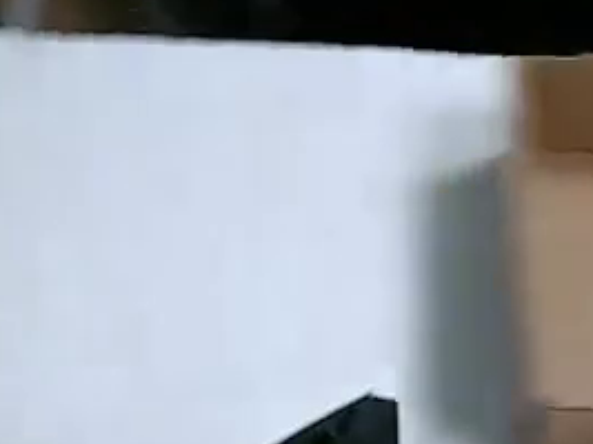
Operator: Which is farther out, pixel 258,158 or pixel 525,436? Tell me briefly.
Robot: Probably pixel 258,158.
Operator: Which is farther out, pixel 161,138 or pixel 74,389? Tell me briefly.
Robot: Probably pixel 161,138.
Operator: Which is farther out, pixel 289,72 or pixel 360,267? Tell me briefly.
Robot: Probably pixel 289,72.
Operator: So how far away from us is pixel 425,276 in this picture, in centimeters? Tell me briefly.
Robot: Depth: 37.1 centimetres.
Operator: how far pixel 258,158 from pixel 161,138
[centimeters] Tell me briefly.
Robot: approx 4.1 centimetres
